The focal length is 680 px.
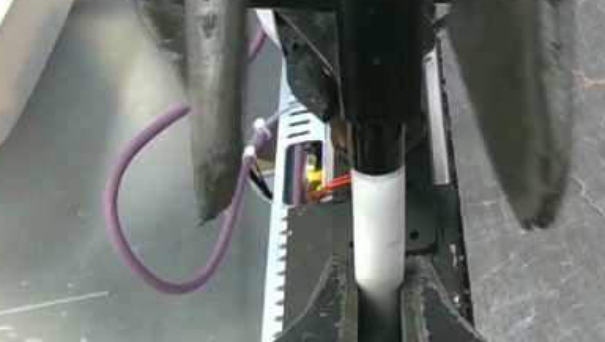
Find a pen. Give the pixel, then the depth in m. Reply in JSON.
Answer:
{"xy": [378, 215], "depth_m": 0.116}

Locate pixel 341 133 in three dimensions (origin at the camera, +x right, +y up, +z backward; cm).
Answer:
(2.8, 2.6, -47.7)

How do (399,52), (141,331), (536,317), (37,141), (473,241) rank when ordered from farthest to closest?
(37,141), (141,331), (473,241), (536,317), (399,52)

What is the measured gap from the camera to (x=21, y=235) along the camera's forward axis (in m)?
0.555

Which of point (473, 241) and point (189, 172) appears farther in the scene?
point (189, 172)

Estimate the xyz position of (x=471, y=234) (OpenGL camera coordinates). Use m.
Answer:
(0.109, -0.041, -0.427)

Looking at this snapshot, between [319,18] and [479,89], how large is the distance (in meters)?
0.251

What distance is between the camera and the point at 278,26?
0.399 meters

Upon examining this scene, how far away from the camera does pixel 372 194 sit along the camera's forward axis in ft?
0.374

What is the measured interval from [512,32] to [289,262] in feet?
1.180

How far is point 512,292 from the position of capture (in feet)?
1.292

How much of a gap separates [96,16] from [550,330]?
0.527 m

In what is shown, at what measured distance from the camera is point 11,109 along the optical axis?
61.6 cm

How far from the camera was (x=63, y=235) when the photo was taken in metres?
0.540

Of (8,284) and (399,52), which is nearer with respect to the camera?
(399,52)

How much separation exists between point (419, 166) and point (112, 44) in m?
0.343

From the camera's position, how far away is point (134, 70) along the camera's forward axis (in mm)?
630

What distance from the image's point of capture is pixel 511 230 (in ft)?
1.371
